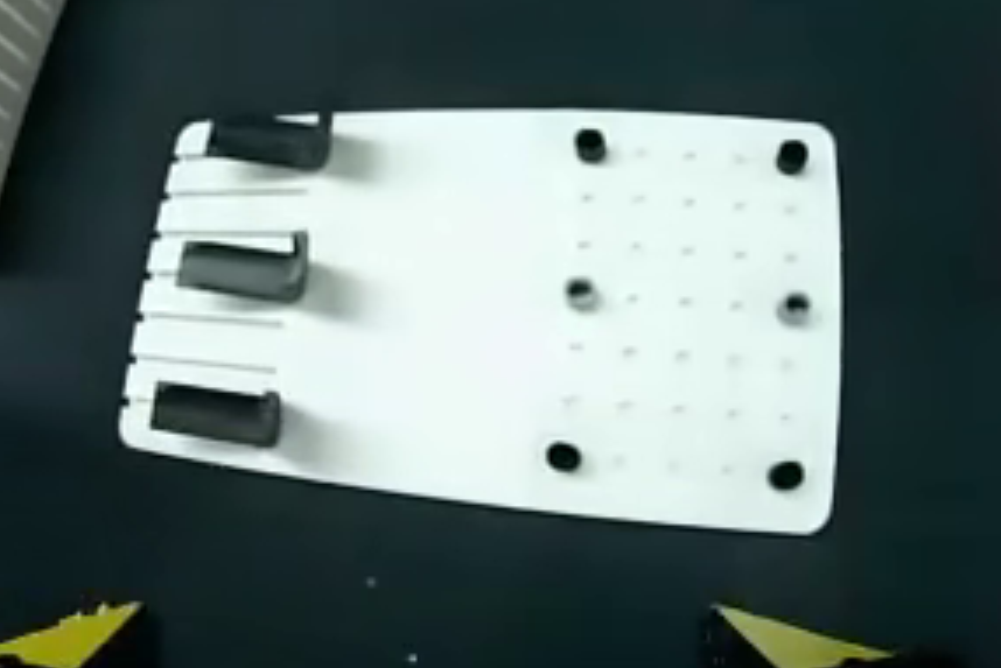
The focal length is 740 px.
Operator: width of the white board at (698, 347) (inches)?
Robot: 6.2 in
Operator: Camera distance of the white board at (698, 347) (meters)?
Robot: 0.256 m
